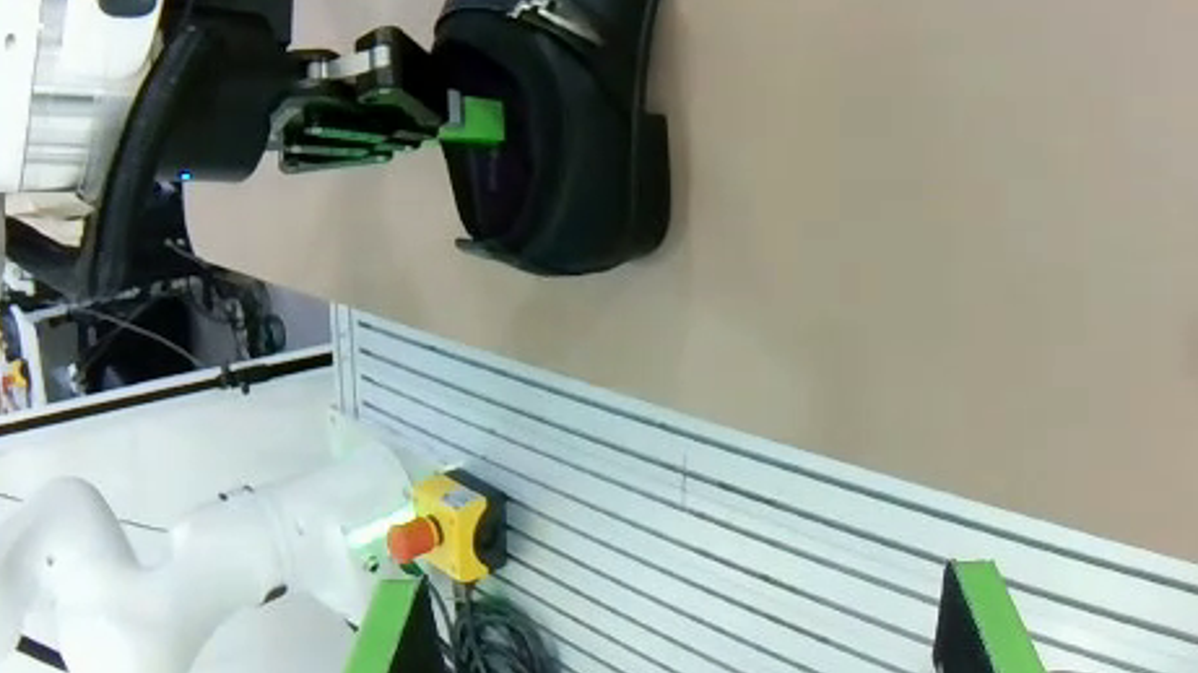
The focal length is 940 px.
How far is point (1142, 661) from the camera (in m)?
0.474
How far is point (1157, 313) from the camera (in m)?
0.322
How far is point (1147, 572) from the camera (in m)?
0.467
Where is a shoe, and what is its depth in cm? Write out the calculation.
Location: (549, 16)
Edge pixels: (440, 18), (653, 15)
Size in the image = √((653 − 440)² + (18 − 15)²) = 213 px
Real size ≈ 10.0 cm
Depth = focal length × real size / size in the image = 940 × 10.0 / 213 = 44.1 cm
